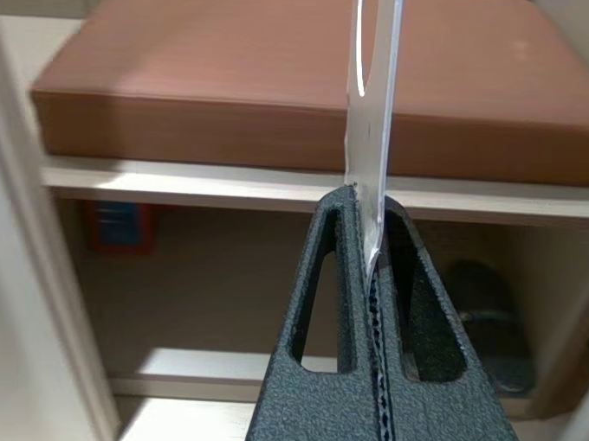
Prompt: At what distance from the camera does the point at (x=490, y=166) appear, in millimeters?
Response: around 655 mm

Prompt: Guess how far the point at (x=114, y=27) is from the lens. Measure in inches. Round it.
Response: around 29 in

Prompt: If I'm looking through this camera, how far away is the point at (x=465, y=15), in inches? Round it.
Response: around 34 in

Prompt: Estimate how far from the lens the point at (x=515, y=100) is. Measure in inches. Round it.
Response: around 25 in

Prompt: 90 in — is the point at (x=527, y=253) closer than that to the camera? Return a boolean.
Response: true

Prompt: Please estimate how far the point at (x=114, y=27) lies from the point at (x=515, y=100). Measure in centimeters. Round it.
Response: around 52 cm

